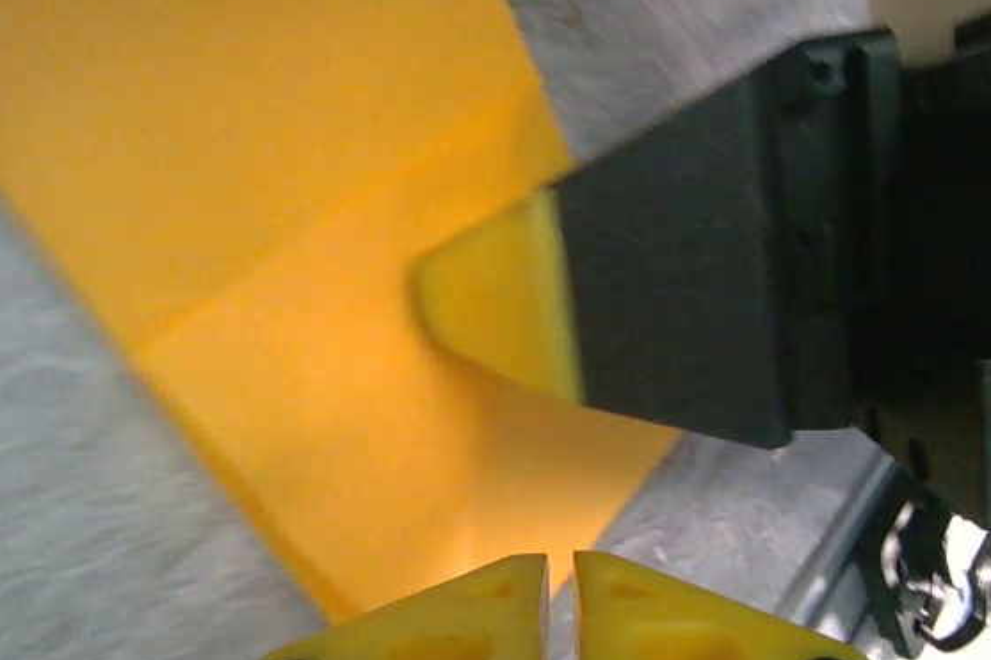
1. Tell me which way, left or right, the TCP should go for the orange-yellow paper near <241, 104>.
left
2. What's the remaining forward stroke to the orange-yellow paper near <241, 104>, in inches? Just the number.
2.0
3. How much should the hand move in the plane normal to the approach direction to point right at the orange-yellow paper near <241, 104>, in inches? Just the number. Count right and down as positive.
[-2.1, -2.2]
